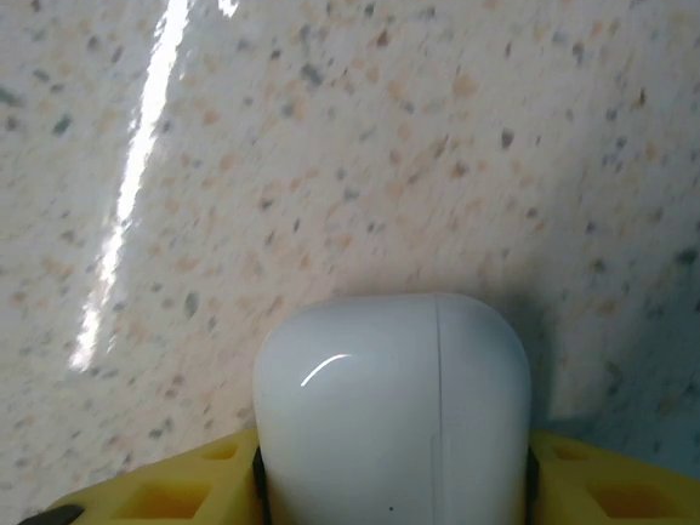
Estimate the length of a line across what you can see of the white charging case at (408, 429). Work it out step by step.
Physical span ~ 4.1 cm
Endpoints: (259, 429), (527, 429)
Apparent span = 527 - 259 = 268 px
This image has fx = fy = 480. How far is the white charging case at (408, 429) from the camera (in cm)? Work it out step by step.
Depth = focal length * physical span / apparent span = 480 * 4.1 / 268 = 7.3 cm
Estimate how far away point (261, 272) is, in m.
0.09
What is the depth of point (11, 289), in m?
0.09
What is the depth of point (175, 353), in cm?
9.3
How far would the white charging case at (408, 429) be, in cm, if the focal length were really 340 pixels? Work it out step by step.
Depth = focal length * physical span / apparent span = 340 * 4.1 / 268 = 5.2 cm
